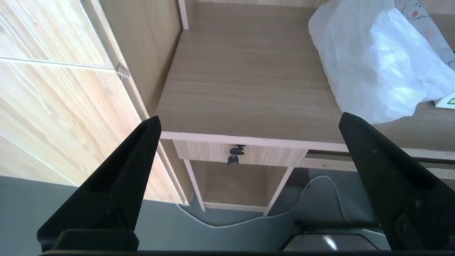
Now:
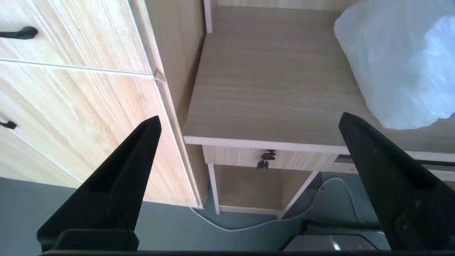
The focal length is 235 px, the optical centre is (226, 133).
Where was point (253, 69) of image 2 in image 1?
[226, 65]
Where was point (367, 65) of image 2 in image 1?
[334, 60]
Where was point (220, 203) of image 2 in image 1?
[204, 200]
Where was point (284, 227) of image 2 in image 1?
[269, 224]
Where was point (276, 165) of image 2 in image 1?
[248, 160]
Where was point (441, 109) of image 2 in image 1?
[399, 104]
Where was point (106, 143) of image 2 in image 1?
[82, 138]
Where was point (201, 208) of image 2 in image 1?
[187, 204]
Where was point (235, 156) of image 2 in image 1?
[206, 151]
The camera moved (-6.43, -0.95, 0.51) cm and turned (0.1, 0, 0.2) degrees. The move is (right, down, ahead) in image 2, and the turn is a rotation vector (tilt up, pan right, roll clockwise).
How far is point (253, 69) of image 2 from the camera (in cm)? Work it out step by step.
Match in image 1: (226, 65)
Lens distortion: small
Corrected for the turn = (226, 65) rotated by (-0.1, 0, -0.2) degrees = (226, 65)
Shift in x = 226 - 253 = -27 px
Pixels from centre = 226 - 226 = 0 px
Depth = (focal length * move right - pixels from centre * move ahead) / shift = (235 * (-6.43) - 0 * 0.51) / (-27) = (-1511.05 - 0) / (-27) = -1511.05 / (-27) = 56.0 cm
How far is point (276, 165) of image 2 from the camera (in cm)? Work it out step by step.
Match in image 1: (248, 160)
Lens distortion: small
Corrected for the turn = (248, 160) rotated by (-0.1, 0, -0.2) degrees = (248, 160)
Shift in x = 248 - 276 = -28 px
Pixels from centre = 248 - 226 = 22 px
Depth = (focal length * move right - pixels from centre * move ahead) / shift = (235 * (-6.43) - 22 * 0.51) / (-28) = (-1511.05 - 11.22) / (-28) = -1522.27 / (-28) = 54.4 cm
